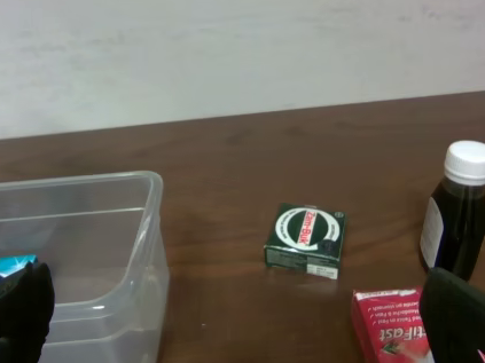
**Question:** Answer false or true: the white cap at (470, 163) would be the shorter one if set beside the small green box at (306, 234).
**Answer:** true

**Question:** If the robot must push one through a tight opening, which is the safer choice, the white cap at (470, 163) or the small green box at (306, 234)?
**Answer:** the white cap

